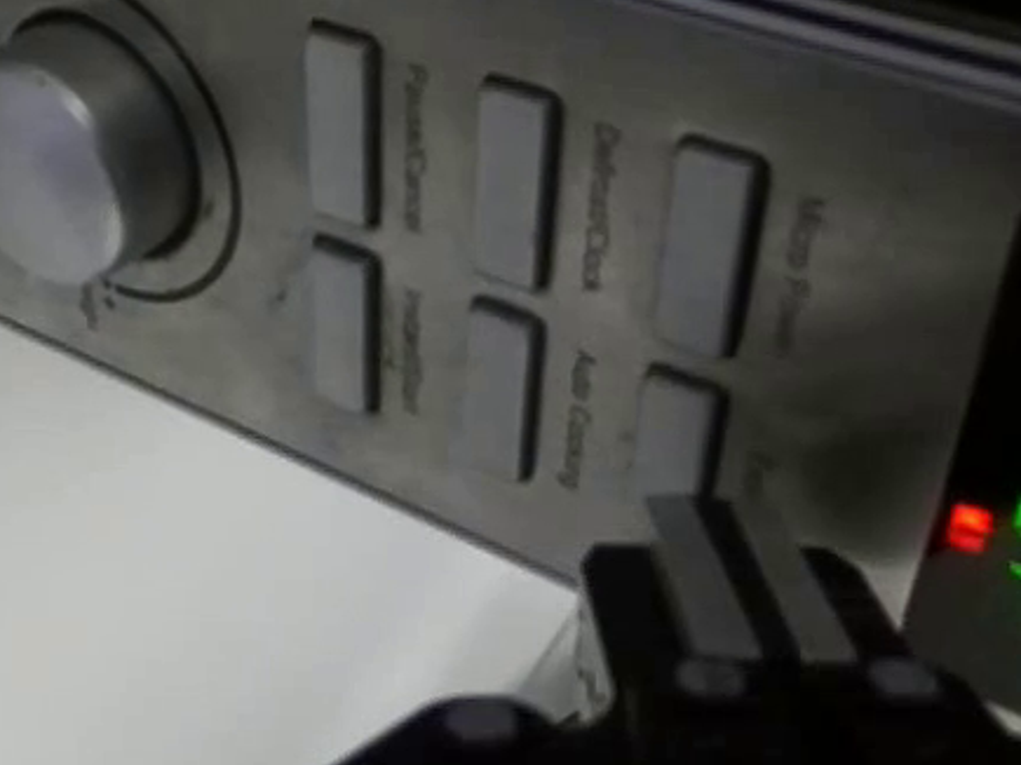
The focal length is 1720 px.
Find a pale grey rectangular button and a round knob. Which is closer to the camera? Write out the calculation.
Pale grey rectangular button: at (721, 179), depth ≈ 16.1 cm
Round knob: at (64, 125), depth ≈ 19.6 cm
Comparison: 16.1 < 19.6
Closer: pale grey rectangular button
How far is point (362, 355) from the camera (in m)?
0.202
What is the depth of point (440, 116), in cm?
17.8
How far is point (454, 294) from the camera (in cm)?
19.0
